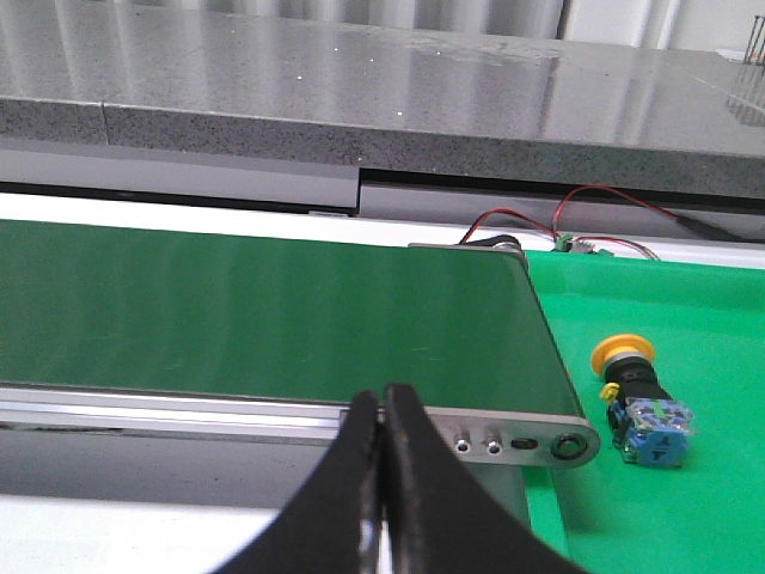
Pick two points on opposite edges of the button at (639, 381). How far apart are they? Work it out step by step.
Physical size ≈ 8.1 cm
Opposite edges: (626, 333), (662, 466)
Size in the image = √((662 − 626)² + (466 − 333)²) = 138 px
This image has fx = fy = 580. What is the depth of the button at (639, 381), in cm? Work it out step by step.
Distance = focal length × physical size / size in the image = 580 × 8.1 / 138 = 34.0 cm
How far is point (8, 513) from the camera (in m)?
0.28
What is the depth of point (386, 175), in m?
0.54
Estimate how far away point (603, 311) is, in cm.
44.5
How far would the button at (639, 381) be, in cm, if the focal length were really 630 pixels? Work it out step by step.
Distance = focal length × physical size / size in the image = 630 × 8.1 / 138 = 37.0 cm
